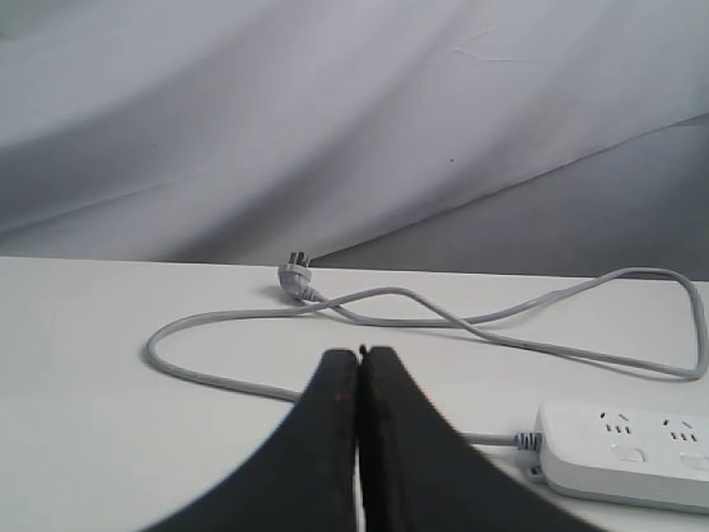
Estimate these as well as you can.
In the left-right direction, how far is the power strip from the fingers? Estimate: 194 millimetres to the right.
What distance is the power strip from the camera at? That's 396 millimetres.
